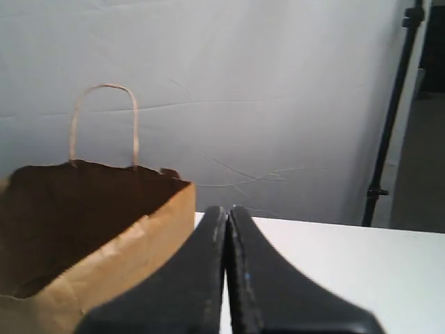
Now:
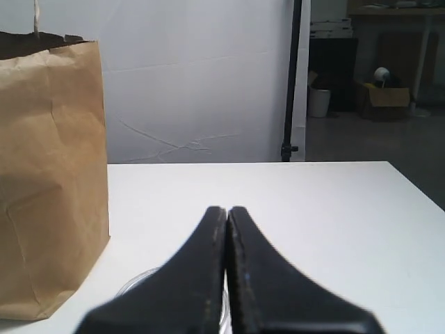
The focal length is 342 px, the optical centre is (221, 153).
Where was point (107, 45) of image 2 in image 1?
[190, 79]
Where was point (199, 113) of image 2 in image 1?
[280, 147]
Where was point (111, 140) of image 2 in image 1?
[191, 167]
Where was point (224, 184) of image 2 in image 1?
[308, 263]
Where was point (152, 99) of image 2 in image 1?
[232, 131]
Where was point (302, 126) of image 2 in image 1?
[395, 163]
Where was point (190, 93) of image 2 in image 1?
[271, 127]
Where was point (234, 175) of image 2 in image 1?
[319, 249]
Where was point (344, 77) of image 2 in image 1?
[442, 53]
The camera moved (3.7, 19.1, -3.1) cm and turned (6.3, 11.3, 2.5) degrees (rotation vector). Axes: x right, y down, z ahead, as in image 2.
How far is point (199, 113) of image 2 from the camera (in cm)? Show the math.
In image 1: (280, 147)
Lens distortion: small
With the camera's turn undone = (280, 147) rotated by (-6.3, -11.3, -2.5) degrees = (213, 184)
Shift in y = 184 − 113 = 71 px
Pixels from centre = 184 − 153 = 31 px
Depth = (focal length × move down − pixels from centre × move ahead) ÷ shift = (342 × 19.1 − 31 × (-3.1)) ÷ 71 = (6532.2 − (-96.1)) ÷ 71 = 6628.3 ÷ 71 = 93.4 cm
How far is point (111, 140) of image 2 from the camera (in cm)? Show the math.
In image 1: (191, 167)
Lens distortion: small
With the camera's turn undone = (191, 167) rotated by (-6.3, -11.3, -2.5) degrees = (122, 209)
Shift in y = 209 − 140 = 69 px
Pixels from centre = 209 − 153 = 56 px
Depth = (focal length × move down − pixels from centre × move ahead) ÷ shift = (342 × 19.1 − 56 × (-3.1)) ÷ 69 = (6532.2 − (-173.6)) ÷ 69 = 6705.8 ÷ 69 = 97.2 cm
